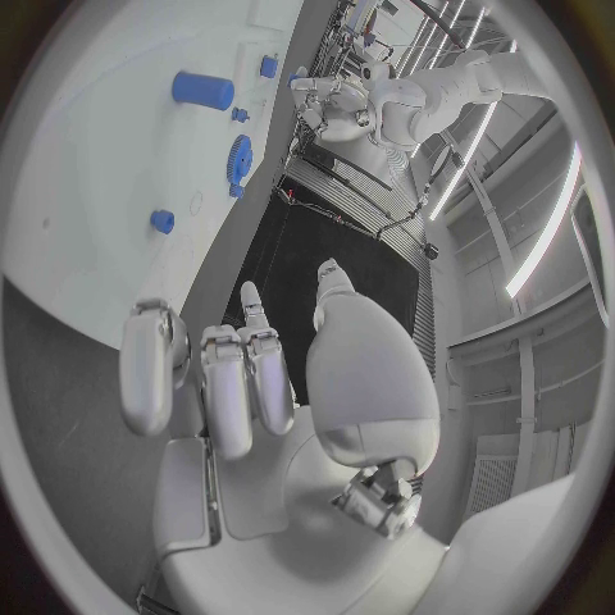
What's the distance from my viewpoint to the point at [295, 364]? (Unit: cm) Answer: 90.4cm or so.
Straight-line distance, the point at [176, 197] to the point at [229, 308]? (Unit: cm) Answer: 75.2cm or so.
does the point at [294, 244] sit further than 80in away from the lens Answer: Nope.
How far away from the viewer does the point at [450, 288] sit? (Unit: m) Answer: Depth: 1.874m.
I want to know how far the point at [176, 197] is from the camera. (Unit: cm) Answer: 12.2cm.
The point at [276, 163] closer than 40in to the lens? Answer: Yep.
